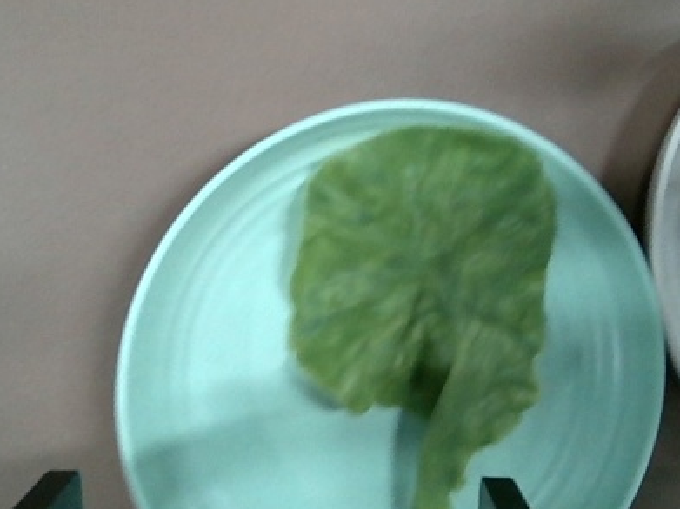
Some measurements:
### Calculate the distance from the mint plate at pixel 216,405 to the dark green lettuce at pixel 423,282. Tell me briefly.
0.087 m

### From where this photo was taken, how far away is the spot at 564,202? Tell me briefly.
0.259 m or so.

### Are the camera and the mint plate at pixel 216,405 separated by more than 0.2 m? Yes or no?
Yes

